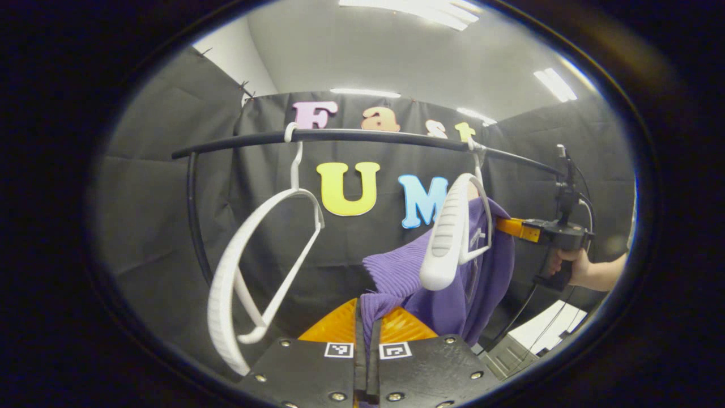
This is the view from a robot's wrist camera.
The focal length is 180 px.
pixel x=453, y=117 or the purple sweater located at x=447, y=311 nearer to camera purple sweater located at x=447, y=311
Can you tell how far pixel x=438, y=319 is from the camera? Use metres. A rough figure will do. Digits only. 0.15
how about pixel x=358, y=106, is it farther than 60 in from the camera No.
